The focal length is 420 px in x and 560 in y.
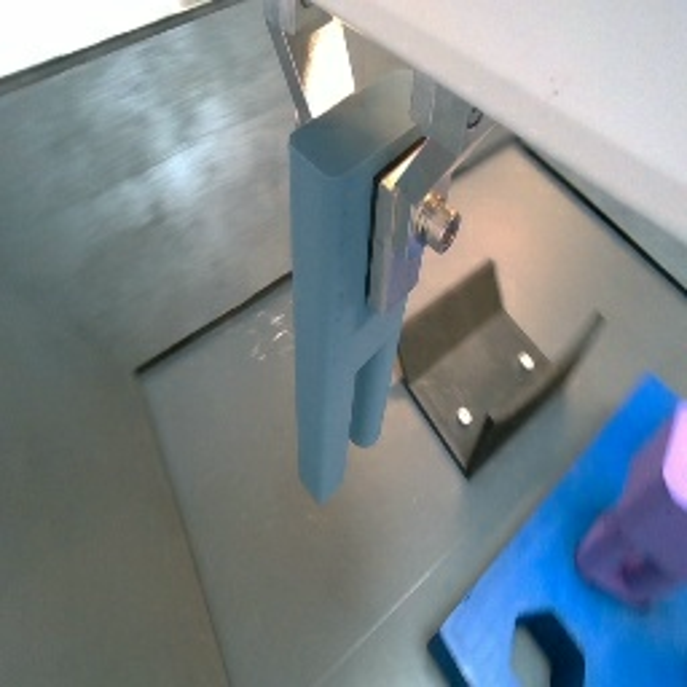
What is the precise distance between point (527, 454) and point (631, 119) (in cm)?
32.6

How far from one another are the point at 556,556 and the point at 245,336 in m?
0.29

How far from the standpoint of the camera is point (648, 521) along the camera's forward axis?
0.20 metres

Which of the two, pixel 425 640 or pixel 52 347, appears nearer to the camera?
pixel 425 640

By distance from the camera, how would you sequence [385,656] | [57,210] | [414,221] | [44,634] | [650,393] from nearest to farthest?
[414,221]
[44,634]
[385,656]
[650,393]
[57,210]

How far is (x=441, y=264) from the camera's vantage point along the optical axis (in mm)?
447

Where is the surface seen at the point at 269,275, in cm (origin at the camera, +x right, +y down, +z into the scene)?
(-6.6, -5.4, 42.5)

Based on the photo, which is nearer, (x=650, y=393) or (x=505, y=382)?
(x=650, y=393)

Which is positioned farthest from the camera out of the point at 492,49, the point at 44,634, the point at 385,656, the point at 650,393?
the point at 650,393

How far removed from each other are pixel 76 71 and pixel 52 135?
0.05m

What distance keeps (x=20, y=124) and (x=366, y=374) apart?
345 millimetres

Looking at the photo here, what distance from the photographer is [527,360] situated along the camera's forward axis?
37.6 cm

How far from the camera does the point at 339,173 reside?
0.388 ft

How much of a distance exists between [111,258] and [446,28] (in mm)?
371

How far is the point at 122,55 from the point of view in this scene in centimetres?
37.3

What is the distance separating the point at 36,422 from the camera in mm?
287

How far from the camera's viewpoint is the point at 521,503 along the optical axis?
33.1 centimetres

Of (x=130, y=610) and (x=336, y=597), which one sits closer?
(x=130, y=610)

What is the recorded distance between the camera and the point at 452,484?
339mm

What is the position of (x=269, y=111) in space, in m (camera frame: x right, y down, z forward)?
(-0.066, -0.176, 0.418)

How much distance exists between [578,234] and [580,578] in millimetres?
310

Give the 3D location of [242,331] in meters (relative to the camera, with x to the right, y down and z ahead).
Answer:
(-0.091, -0.011, 0.413)

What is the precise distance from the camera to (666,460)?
18.6cm
